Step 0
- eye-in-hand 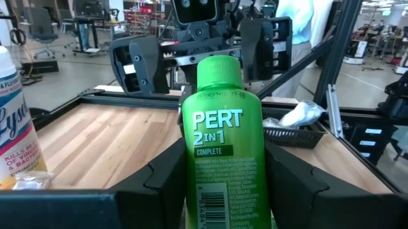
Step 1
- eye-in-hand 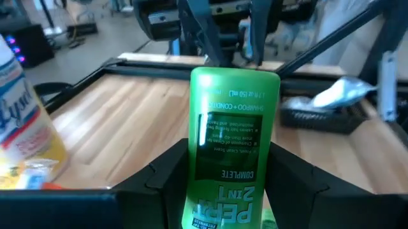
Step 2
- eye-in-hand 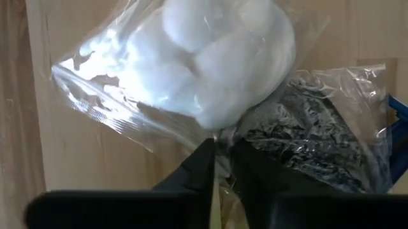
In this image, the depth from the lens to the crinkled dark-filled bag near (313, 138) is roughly 111 mm.
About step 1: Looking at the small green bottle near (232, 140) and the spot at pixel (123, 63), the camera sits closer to the small green bottle near (232, 140).
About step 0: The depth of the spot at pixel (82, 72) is 3796 mm.
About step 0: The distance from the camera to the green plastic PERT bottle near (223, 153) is 87 mm.
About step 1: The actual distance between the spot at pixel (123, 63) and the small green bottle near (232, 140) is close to 668 mm.
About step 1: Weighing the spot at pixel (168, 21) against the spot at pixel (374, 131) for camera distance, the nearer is the spot at pixel (168, 21).
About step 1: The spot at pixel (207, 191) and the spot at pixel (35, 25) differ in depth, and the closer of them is the spot at pixel (207, 191).
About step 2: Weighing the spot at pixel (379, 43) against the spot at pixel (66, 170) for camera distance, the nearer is the spot at pixel (66, 170).
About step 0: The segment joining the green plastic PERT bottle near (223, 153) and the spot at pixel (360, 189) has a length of 47 mm.
